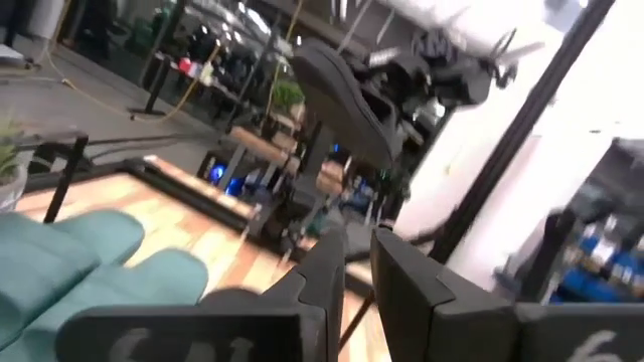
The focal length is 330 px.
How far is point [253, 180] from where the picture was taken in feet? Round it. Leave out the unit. 11
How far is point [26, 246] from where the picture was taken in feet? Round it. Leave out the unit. 1
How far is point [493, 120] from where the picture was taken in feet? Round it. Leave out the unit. 15
